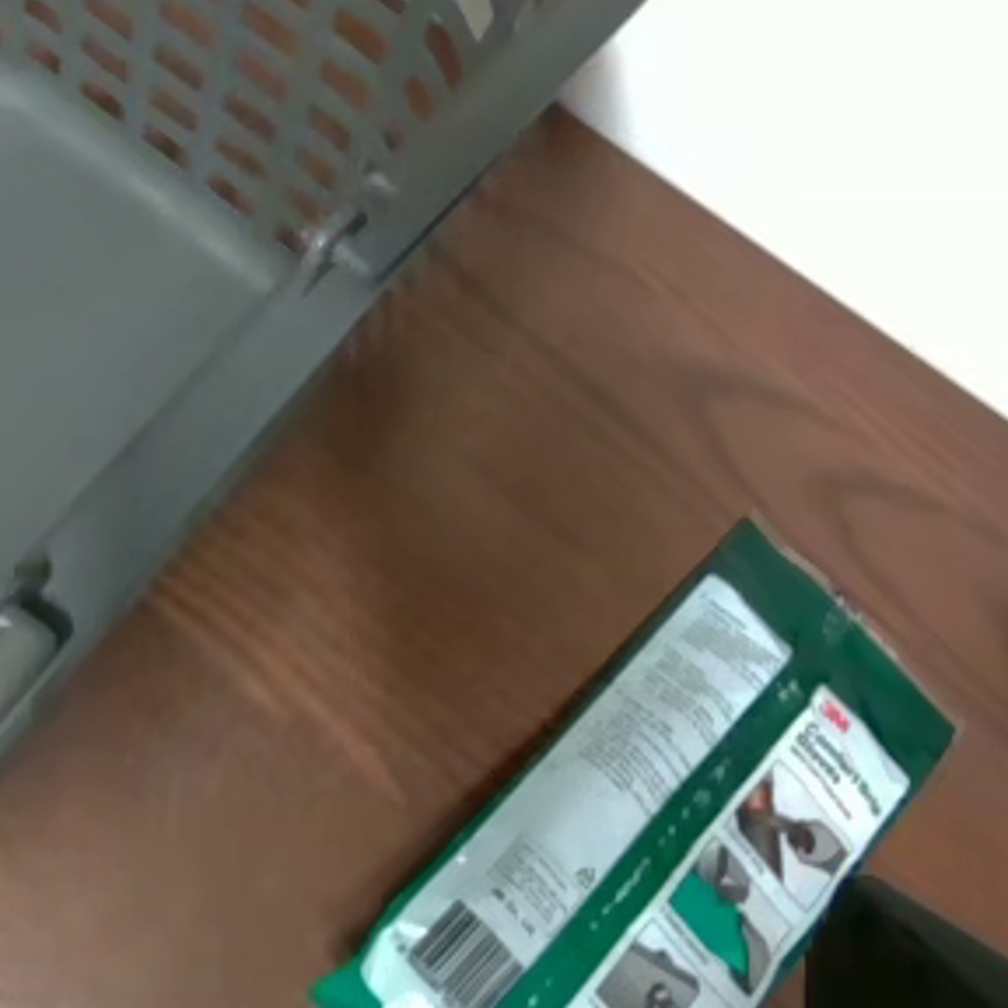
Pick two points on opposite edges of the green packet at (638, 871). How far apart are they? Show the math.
Physical span ≈ 13.2 cm
Edges: (525, 770), (771, 989)
Span in the image = √((771 − 525)² + (989 − 770)²) = 329 px
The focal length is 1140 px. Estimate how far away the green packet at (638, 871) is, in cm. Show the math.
Distance = focal length × physical span ÷ span in the image = 1140 × 13.2 ÷ 329 = 45.7 cm
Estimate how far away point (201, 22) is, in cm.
45.0
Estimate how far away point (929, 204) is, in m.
0.526
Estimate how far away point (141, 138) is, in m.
0.515
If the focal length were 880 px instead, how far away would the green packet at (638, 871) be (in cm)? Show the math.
Distance = focal length × physical span ÷ span in the image = 880 × 13.2 ÷ 329 = 35.3 cm
